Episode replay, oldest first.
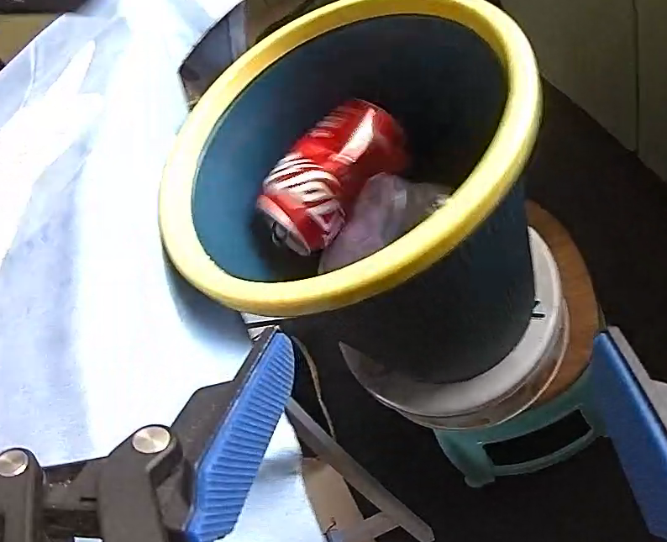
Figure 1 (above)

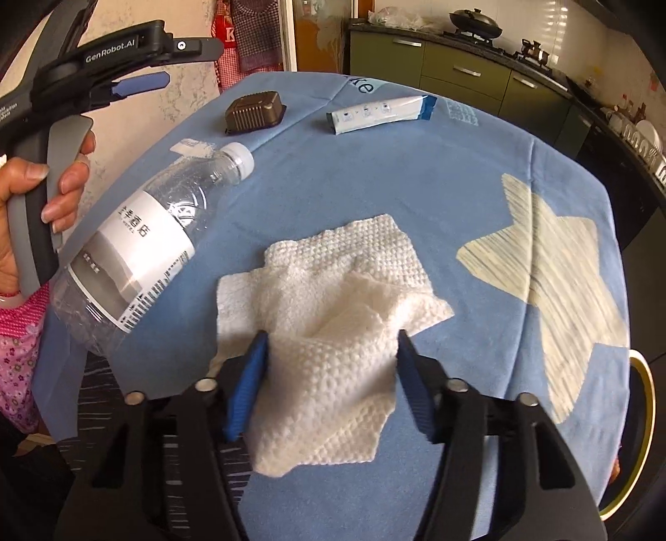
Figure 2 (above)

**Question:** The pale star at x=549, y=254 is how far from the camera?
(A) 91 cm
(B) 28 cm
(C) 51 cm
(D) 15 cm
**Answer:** (D)

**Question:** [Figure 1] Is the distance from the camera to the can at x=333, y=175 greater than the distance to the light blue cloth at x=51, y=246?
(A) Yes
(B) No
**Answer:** (A)

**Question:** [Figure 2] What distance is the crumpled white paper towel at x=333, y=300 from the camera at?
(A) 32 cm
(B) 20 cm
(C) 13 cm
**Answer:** (C)

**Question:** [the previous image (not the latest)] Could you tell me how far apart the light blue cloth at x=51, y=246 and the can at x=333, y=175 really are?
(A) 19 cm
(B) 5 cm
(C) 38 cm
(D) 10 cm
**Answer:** (A)

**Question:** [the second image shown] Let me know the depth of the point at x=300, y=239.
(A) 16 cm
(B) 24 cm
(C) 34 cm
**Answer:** (A)

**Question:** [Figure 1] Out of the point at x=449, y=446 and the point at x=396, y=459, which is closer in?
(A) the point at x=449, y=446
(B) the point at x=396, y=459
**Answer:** (A)

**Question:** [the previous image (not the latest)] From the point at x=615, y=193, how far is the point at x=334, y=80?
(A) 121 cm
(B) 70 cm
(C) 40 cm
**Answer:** (B)

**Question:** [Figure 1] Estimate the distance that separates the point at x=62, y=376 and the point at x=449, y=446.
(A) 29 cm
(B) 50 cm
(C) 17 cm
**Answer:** (B)

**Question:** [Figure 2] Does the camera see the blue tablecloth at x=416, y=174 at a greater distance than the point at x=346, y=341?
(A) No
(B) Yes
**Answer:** (B)

